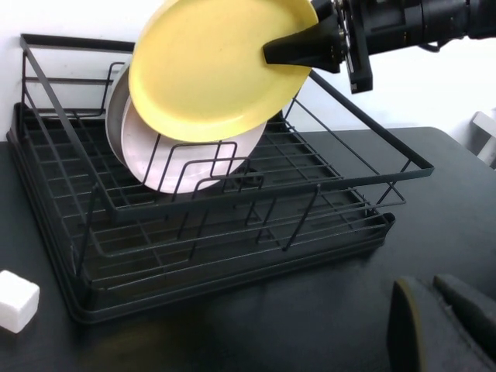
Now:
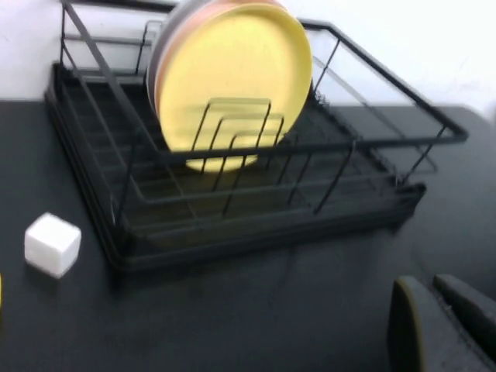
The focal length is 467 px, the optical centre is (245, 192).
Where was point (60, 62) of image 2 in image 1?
[21, 104]
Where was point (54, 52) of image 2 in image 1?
[16, 94]
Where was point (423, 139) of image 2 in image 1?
[388, 175]
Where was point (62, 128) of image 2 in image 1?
[24, 172]
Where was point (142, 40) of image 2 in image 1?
[107, 80]
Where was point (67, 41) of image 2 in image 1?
[28, 83]
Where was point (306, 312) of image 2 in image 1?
[275, 357]
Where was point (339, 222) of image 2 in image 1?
[309, 257]
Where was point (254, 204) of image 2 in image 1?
[222, 244]
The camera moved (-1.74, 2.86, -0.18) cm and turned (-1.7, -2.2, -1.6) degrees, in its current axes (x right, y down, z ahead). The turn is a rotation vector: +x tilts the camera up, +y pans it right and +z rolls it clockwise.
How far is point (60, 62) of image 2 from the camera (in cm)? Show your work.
Match in image 1: (21, 104)
Lens distortion: small
Without the rotation = (21, 104) rotated by (1.7, 2.2, 1.6) degrees = (44, 85)
Disparity in y = 85 - 62 = 23 px
Pixels from centre = 85 - 192 = -107 px
Depth = (focal length · move down - pixels from centre · move ahead) / disparity = (467 · 2.86 - (-107) · (-0.18)) / 23 = (1335.62 - 19.26) / 23 = 1316.36 / 23 = 57.2 cm
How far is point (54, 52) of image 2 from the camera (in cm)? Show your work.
Match in image 1: (16, 94)
Lens distortion: small
Without the rotation = (16, 94) rotated by (1.7, 2.2, 1.6) degrees = (39, 75)
Disparity in y = 75 - 52 = 23 px
Pixels from centre = 75 - 192 = -117 px
Depth = (focal length · move down - pixels from centre · move ahead) / disparity = (467 · 2.86 - (-117) · (-0.18)) / 23 = (1335.62 - 21.06) / 23 = 1314.56 / 23 = 57.2 cm
